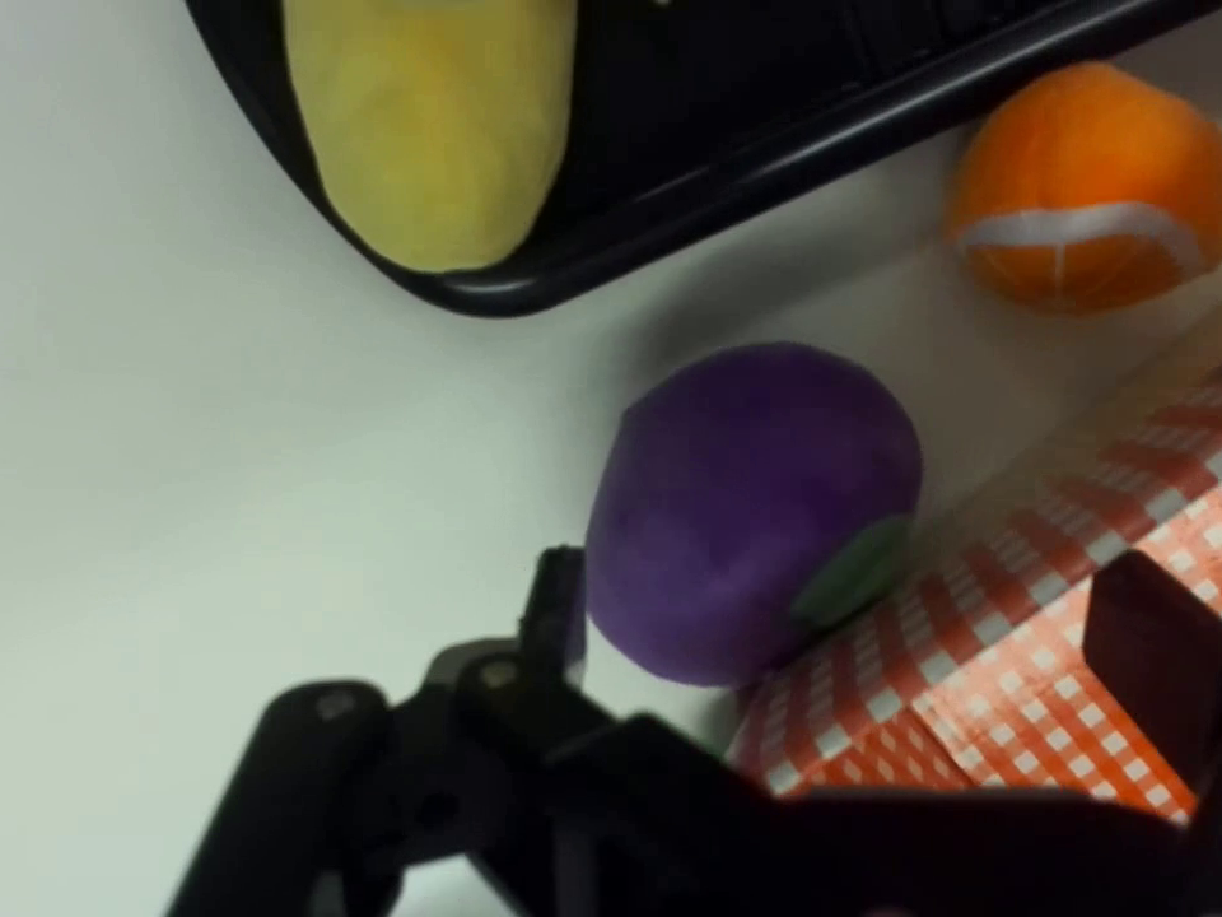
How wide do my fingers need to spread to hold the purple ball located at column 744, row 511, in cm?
6.5
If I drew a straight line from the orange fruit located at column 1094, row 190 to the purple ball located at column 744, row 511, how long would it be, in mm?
89
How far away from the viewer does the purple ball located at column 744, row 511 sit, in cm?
18.5
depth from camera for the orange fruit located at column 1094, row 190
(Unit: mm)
175
